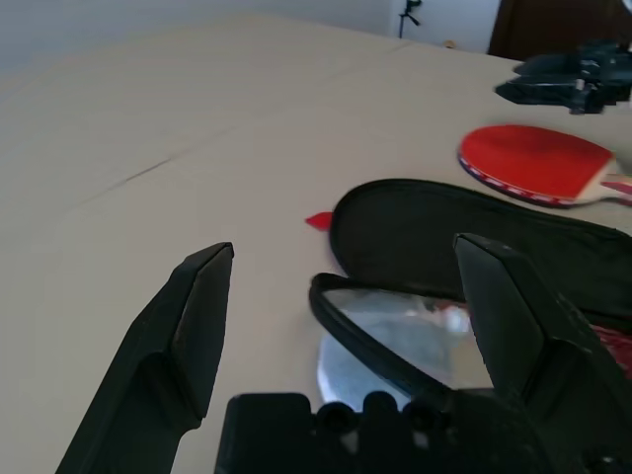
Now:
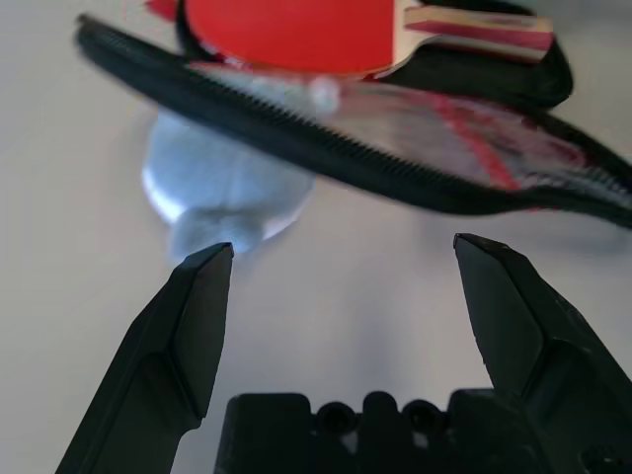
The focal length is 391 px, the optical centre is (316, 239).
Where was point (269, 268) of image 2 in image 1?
hidden
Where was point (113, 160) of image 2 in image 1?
[265, 343]
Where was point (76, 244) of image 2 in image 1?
hidden
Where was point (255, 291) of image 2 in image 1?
out of view
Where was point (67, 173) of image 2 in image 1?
[232, 351]
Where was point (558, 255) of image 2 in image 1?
out of view
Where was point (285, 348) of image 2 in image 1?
out of view
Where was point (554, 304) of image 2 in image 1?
on the gripper
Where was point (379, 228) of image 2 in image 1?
hidden
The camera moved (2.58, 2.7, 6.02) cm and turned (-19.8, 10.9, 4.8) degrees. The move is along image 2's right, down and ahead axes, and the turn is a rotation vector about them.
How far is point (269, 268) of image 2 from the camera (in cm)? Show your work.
Same point in image 1: hidden, so can't triangulate
Estimated depth ≈ 19.3 cm
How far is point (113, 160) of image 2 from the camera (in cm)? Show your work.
Same point in image 1: (265, 343)
Lens distortion: small
Corrected for the turn = (265, 343) rotated by (19.8, -10.9, -4.8) degrees = (192, 214)
Parallax in x = 192 - 113 = 79 px
Pixels from centre = 192 - 316 = -124 px
Depth = (focal length · move right - pixels from centre · move ahead) / parallax = (391 · 2.58 - (-124) · 6.02) / 79 = (1008.78 - (-746.48)) / 79 = 1755.26 / 79 = 22.2 cm
